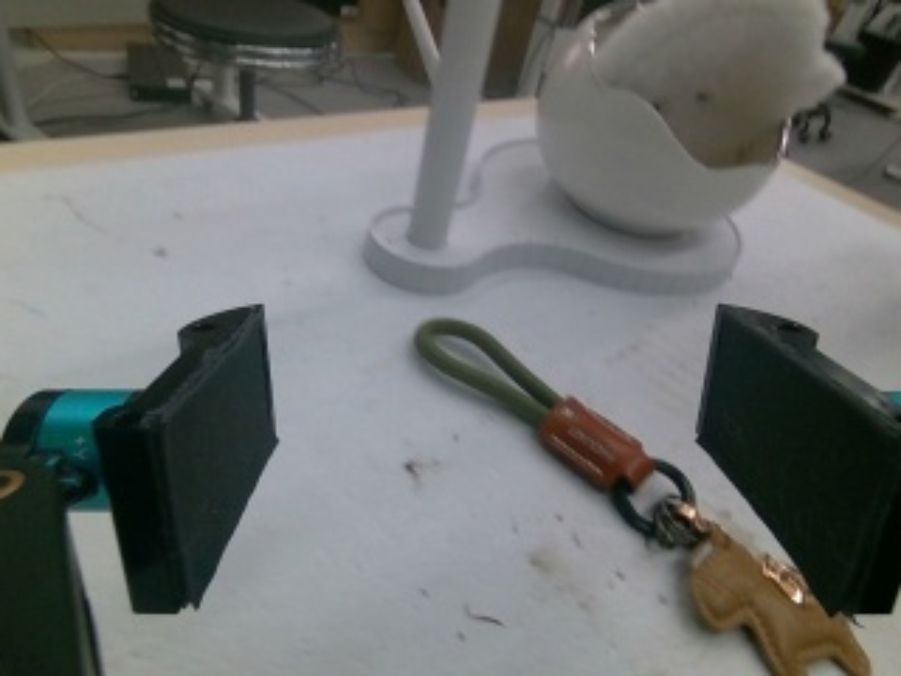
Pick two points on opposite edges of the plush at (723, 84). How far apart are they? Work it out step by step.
Actual size ≈ 11.7 cm
Edges: (609, 84), (837, 84)
Apparent size = 837 - 609 = 228 px
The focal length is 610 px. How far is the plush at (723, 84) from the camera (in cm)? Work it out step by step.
Depth = focal length * actual size / apparent size = 610 * 11.7 / 228 = 31.3 cm
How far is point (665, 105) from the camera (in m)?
0.306
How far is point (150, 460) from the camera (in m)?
0.068
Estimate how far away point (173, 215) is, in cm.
30.0
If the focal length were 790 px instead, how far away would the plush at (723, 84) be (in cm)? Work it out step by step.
Depth = focal length * actual size / apparent size = 790 * 11.7 / 228 = 40.5 cm
